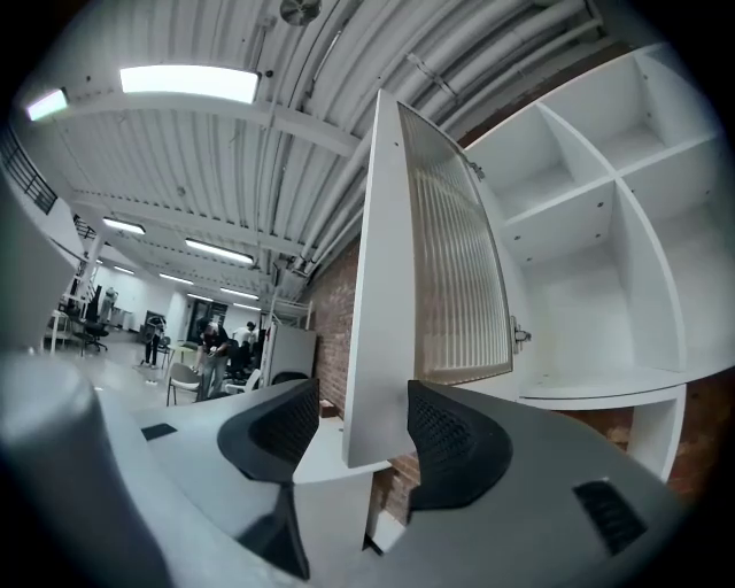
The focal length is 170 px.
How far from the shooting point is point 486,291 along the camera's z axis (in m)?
0.21

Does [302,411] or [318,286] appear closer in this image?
[302,411]

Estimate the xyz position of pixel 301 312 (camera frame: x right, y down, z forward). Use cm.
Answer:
(-105.1, 30.5, 270.7)

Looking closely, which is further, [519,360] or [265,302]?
[265,302]

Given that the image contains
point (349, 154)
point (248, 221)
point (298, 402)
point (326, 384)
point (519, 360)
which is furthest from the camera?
point (248, 221)

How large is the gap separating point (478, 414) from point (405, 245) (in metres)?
0.13

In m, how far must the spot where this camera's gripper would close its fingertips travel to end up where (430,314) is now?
0.08

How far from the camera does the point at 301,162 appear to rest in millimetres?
1414

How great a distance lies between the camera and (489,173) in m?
0.45

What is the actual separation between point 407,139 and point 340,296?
1681 mm

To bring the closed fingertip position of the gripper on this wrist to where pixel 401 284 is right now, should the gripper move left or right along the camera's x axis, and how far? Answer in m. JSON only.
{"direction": "right", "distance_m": 0.034}

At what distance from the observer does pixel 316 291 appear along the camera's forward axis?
2826 mm

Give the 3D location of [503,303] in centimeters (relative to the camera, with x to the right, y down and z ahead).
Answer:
(21.0, 1.5, 22.6)

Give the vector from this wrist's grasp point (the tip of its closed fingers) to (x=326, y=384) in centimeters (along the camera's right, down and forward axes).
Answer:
(-39.8, 86.8, 153.1)

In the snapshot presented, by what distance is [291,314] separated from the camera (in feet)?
9.26

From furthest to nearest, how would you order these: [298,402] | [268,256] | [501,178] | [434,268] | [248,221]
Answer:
[268,256] > [248,221] > [501,178] > [434,268] > [298,402]

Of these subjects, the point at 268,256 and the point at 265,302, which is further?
the point at 265,302

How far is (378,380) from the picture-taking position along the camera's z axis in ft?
0.35

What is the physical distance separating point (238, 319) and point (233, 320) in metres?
0.12

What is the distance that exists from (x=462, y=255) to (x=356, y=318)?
0.535 feet

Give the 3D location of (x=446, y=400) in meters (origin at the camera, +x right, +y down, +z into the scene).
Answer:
(0.035, 0.047, 0.065)

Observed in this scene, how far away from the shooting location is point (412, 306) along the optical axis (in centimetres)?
13.3

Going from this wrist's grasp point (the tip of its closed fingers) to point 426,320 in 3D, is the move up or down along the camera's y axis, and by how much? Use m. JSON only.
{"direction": "up", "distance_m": 0.031}

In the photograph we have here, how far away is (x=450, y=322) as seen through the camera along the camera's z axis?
0.503 ft

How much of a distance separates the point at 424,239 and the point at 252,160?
2129mm

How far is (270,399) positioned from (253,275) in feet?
13.82

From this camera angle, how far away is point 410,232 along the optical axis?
0.15 metres
